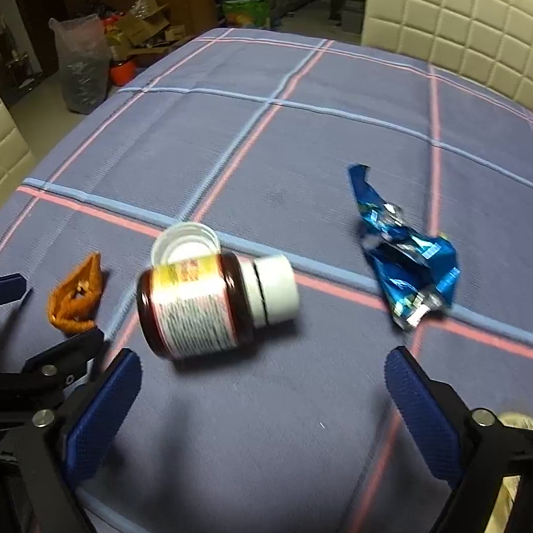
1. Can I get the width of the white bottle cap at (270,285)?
approximately 2.2 centimeters
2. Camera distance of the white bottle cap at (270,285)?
approximately 13.4 centimeters
